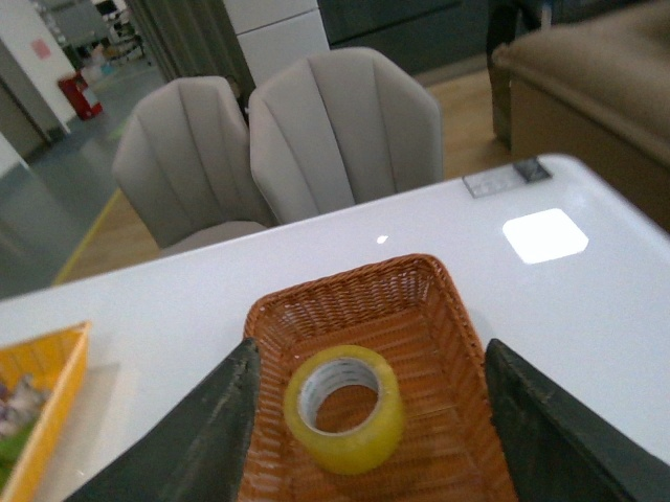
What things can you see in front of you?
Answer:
I can see a roll of yellow tape in a brown basket, a white table, grey padded chairs, a yellow bin at the left and a red object on the floor in the background.
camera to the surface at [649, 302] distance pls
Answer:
46.5 centimetres, roughly.
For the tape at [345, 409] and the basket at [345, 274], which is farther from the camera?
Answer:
Looks like the basket.
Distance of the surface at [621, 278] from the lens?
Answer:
Around 49.8 centimetres.
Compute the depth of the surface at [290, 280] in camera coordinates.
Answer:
It's roughly 64.9 centimetres from the lens.
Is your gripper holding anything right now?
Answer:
No, nothing
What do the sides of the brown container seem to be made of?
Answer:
Woven wicker or rattan-like material
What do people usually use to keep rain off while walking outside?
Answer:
An umbrella or raincoat
